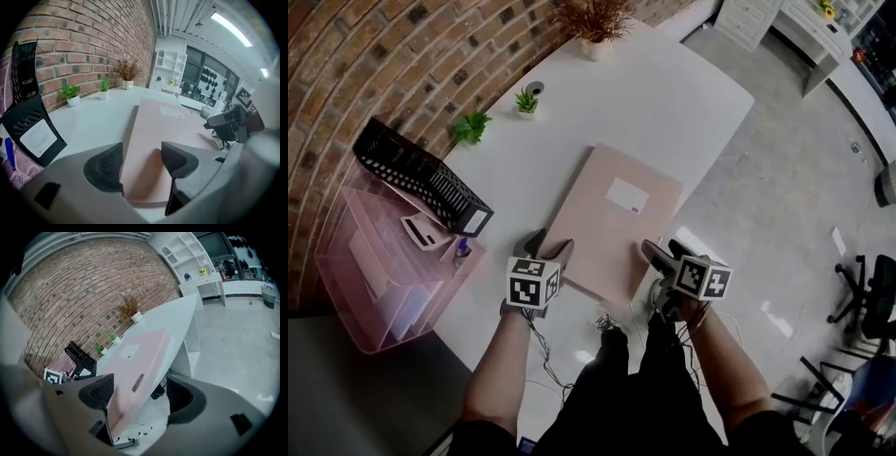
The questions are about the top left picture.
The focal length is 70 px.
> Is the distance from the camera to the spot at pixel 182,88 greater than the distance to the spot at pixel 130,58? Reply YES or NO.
YES.
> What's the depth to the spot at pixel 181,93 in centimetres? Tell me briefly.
The depth is 269.5cm.
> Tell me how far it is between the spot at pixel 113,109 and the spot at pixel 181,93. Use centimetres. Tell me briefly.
Approximately 321.7cm.
